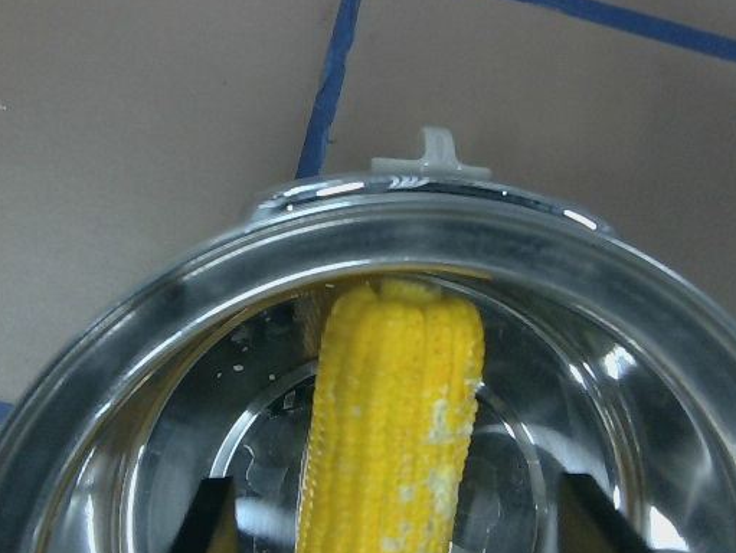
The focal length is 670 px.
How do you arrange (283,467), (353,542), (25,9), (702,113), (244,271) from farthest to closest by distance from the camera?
(702,113) → (25,9) → (283,467) → (353,542) → (244,271)

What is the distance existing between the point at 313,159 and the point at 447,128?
61 millimetres

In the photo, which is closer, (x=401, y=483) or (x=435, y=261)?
(x=435, y=261)

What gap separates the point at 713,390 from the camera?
182 millimetres

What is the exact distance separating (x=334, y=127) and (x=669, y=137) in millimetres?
151

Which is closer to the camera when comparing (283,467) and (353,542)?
(353,542)

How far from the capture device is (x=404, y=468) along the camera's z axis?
0.675 ft

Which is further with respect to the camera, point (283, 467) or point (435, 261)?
point (283, 467)

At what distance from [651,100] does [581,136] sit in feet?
0.119

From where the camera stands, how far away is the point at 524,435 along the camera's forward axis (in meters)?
0.261

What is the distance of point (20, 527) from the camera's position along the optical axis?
0.166m

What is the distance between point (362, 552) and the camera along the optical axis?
0.676 feet

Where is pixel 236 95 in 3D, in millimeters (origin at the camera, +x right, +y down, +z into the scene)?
(-57, -79, 288)

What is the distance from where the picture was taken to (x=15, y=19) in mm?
278

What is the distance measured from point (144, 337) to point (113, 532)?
0.288 feet

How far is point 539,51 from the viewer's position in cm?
29.9

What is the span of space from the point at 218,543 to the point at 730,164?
0.923 ft

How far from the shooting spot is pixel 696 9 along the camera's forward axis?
0.305 metres

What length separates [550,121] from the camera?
0.301m

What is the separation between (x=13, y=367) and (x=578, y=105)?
10.83 inches

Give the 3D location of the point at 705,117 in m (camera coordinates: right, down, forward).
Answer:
(0.153, -0.072, 0.308)

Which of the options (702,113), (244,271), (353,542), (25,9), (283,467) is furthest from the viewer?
(702,113)

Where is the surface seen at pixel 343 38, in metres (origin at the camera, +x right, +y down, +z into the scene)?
(-0.011, -0.105, 0.291)
